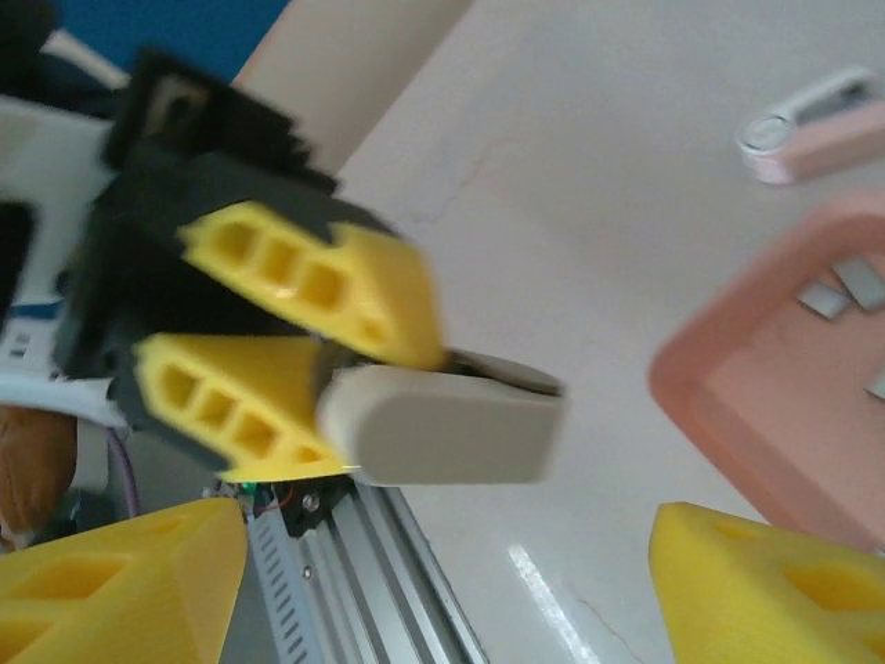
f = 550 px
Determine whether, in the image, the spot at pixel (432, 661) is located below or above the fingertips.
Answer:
below
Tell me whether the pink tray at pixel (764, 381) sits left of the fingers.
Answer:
no
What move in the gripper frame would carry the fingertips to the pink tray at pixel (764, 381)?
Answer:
6.1 inches to the right / 2.6 inches down / 6.1 inches forward
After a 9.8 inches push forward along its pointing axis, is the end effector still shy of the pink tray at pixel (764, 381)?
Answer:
no
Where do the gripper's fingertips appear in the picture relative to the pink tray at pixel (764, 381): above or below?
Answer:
below
